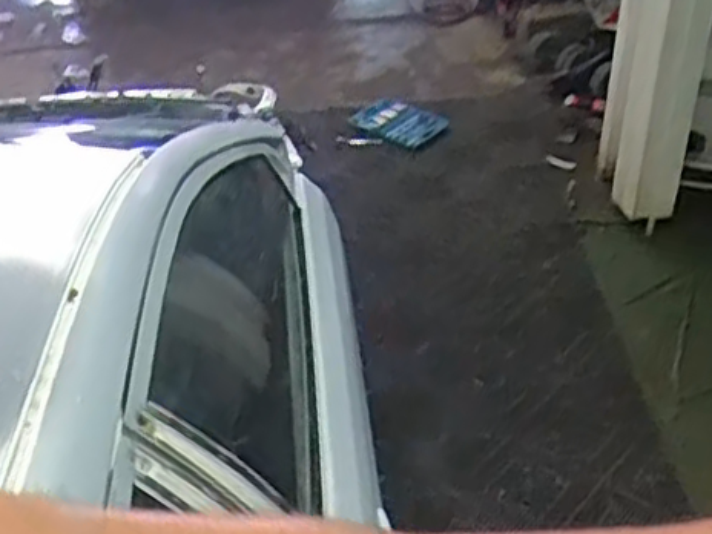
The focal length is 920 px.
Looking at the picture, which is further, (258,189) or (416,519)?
(416,519)

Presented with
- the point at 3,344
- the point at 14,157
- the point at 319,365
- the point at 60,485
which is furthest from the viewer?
the point at 319,365

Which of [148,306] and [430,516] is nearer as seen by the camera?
[148,306]

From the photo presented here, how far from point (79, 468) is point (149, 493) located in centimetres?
7.8

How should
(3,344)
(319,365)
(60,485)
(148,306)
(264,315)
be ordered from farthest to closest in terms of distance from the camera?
1. (264,315)
2. (319,365)
3. (148,306)
4. (3,344)
5. (60,485)

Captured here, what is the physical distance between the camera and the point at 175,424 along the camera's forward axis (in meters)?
0.938

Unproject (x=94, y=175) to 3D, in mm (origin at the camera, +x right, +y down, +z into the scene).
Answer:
(-358, -125, 1249)

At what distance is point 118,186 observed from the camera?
1189mm

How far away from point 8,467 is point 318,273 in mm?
1126

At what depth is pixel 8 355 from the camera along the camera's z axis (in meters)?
0.917

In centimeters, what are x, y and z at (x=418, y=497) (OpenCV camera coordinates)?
(15.0, 55.8, 223.9)

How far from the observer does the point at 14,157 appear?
1251 millimetres

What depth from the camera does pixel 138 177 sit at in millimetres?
1237

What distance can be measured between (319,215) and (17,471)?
1.229 meters

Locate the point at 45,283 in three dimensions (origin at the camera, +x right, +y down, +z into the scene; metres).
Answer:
(-0.333, 0.017, 0.977)

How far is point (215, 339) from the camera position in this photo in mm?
2199

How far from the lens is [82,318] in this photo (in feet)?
3.184

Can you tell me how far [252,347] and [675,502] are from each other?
3.388 ft

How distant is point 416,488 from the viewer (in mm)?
2243

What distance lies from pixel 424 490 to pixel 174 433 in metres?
1.424

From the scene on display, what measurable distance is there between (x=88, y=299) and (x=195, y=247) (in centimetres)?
101.6

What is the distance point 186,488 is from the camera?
0.908 m
